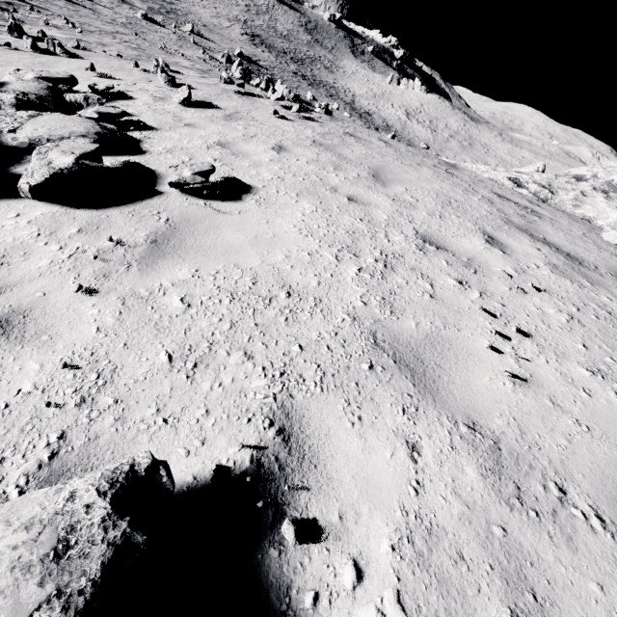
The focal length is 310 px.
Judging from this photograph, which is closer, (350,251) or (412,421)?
(412,421)

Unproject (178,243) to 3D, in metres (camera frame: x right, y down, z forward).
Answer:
(-1.32, -0.66, 3.14)

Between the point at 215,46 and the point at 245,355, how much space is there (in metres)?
55.0

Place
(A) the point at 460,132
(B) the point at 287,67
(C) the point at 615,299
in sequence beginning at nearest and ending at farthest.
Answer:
1. (C) the point at 615,299
2. (B) the point at 287,67
3. (A) the point at 460,132

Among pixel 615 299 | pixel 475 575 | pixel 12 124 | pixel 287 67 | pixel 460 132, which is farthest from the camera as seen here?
pixel 460 132

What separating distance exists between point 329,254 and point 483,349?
69.2 inches

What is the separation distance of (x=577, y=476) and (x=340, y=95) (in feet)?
214

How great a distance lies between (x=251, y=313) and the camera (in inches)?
99.3

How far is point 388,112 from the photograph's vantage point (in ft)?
195

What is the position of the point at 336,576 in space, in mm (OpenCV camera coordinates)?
(125, 1179, 1359)

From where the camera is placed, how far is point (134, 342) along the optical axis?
2.15m

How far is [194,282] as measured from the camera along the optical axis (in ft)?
8.91

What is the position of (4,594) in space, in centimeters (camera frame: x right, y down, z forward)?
(-94, 89, 96)

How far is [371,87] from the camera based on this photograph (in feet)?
230

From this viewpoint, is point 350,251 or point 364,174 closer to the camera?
point 350,251

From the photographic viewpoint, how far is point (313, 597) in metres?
1.30

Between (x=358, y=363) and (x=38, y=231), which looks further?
(x=38, y=231)

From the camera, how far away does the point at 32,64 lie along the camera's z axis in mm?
8891

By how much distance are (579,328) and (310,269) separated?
2.71 metres

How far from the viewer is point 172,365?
205 centimetres

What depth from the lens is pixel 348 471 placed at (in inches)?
66.8

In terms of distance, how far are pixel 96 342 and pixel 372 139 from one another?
8652 millimetres

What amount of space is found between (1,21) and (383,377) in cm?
2283
